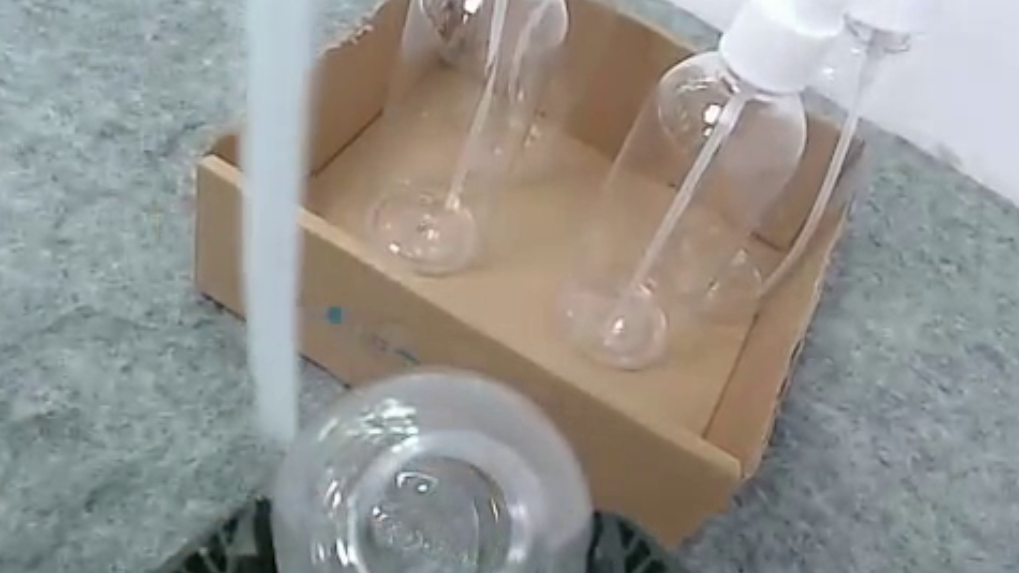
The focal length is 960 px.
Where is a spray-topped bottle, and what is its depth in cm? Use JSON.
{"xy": [721, 125], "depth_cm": 24.5}
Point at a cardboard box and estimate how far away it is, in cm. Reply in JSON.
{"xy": [668, 438], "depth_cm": 22.6}
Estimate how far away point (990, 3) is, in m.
0.378
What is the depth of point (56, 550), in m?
0.230
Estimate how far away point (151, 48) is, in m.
0.342
